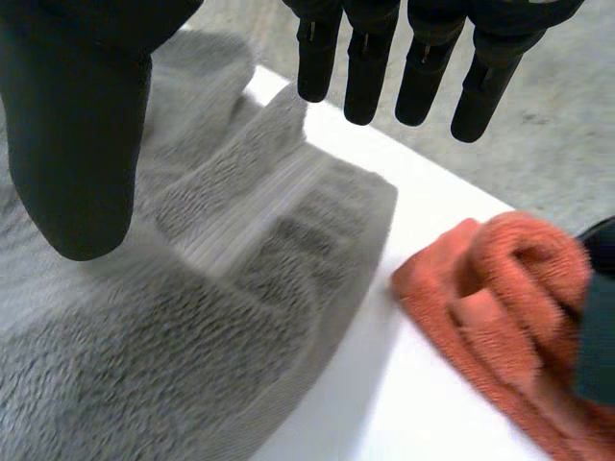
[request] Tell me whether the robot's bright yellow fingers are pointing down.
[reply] The fingers are black, not yellow.
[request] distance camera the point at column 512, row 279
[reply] The depth is 183 mm.
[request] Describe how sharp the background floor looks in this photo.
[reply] The floor in the background is blurry and out of focus.
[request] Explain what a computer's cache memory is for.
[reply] It keeps frequently used data close to the processor so it can be accessed faster.
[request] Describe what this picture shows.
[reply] A black robotic hand reaches over a gray towel and an orange-red towel lying on a white surface, with a gray floor beyond.
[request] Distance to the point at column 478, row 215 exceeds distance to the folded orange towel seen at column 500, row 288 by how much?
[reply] By about 244 mm.
